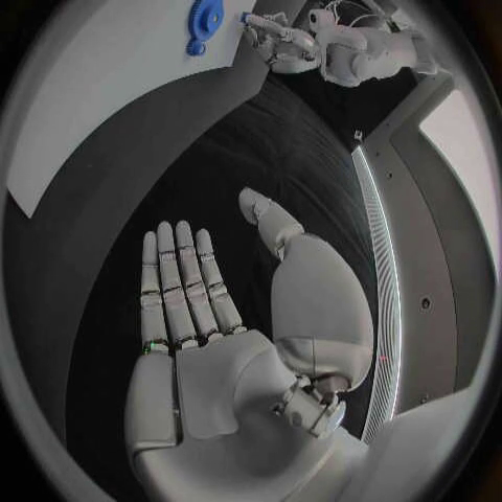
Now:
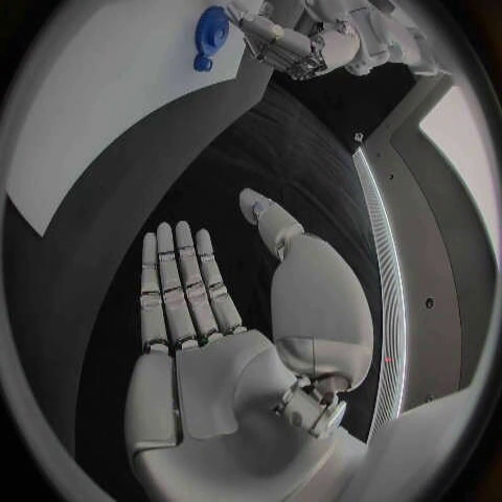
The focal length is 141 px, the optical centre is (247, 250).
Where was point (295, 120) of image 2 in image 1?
[294, 116]
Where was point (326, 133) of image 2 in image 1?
[326, 130]
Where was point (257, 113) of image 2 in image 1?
[255, 106]
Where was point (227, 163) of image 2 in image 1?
[224, 156]
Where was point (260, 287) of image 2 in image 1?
[255, 282]
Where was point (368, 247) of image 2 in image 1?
[366, 247]
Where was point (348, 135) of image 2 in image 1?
[348, 133]
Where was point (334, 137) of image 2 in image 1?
[333, 135]
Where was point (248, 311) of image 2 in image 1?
[242, 307]
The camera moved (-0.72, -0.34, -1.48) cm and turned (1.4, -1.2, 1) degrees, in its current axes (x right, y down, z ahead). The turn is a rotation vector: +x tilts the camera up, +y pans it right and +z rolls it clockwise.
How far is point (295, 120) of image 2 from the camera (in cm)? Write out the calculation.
In image 1: (294, 116)
Lens distortion: too large to triangulate
Depth ~ 134.0 cm
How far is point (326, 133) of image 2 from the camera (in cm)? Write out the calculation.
In image 1: (326, 130)
Lens distortion: too large to triangulate
Depth ~ 173.6 cm
